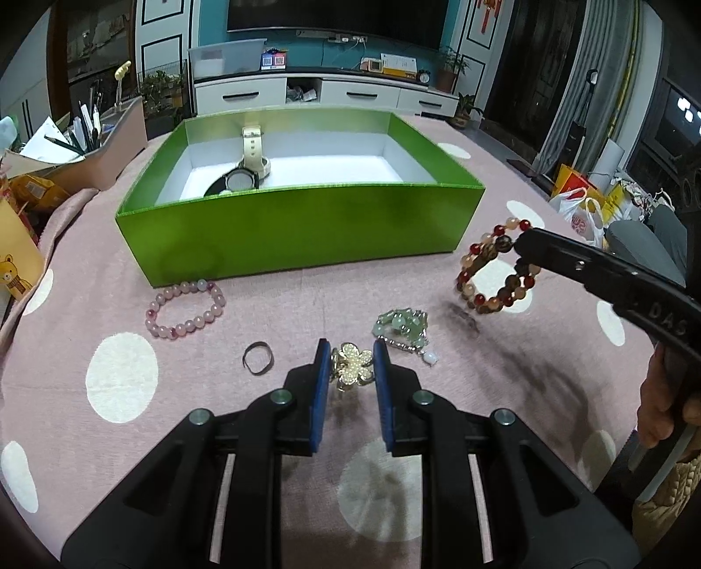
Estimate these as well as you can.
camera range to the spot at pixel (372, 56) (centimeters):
159
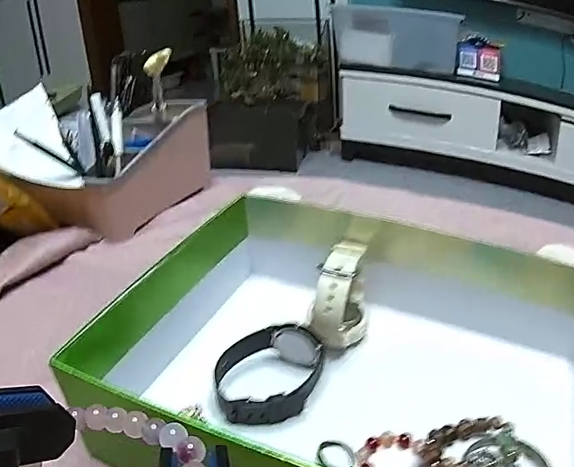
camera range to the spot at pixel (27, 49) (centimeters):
250
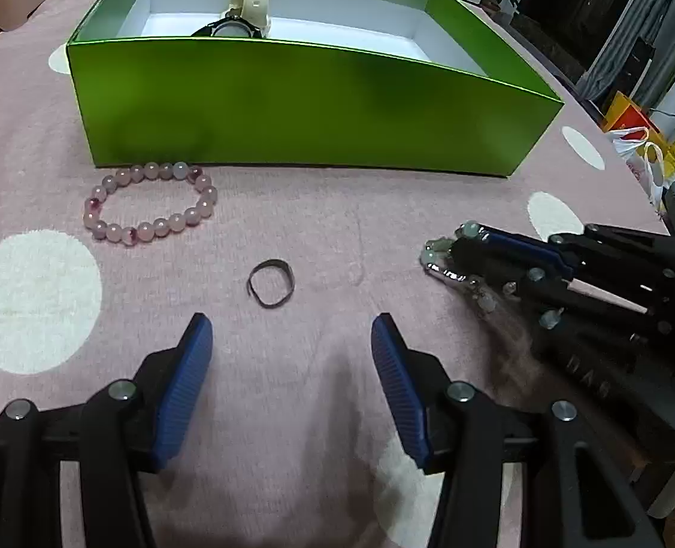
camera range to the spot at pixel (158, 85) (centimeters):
12
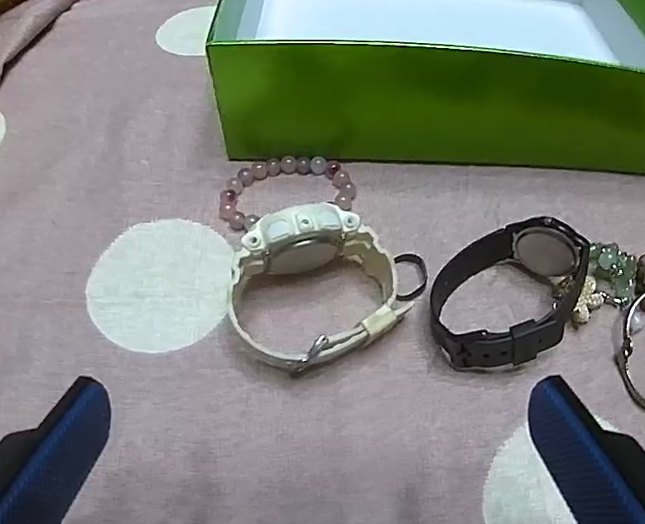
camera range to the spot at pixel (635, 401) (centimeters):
19
